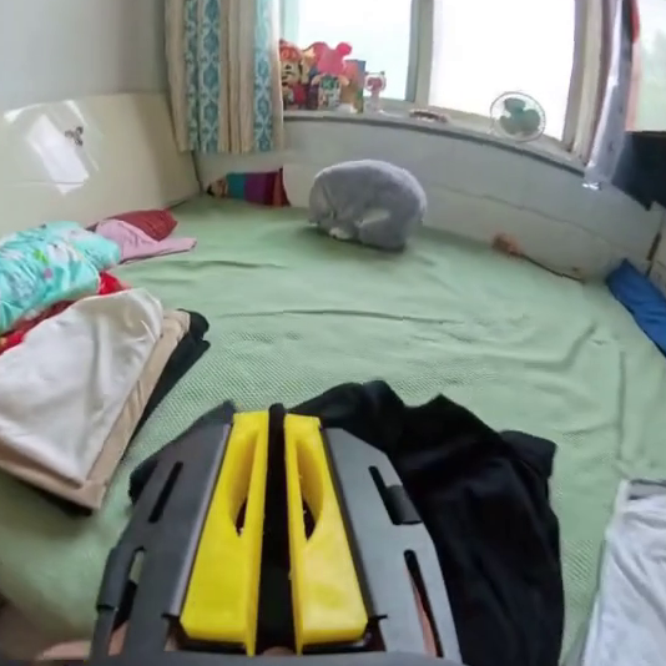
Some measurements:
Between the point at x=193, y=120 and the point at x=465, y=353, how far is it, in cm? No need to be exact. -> 152 cm.
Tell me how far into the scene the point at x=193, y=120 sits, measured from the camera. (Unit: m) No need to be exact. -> 1.39 m.
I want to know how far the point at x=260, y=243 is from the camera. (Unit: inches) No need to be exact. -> 43 in.
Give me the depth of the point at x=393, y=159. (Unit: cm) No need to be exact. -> 137 cm.
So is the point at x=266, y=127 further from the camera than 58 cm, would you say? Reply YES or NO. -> YES.
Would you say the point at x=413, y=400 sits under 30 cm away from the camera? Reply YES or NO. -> NO.
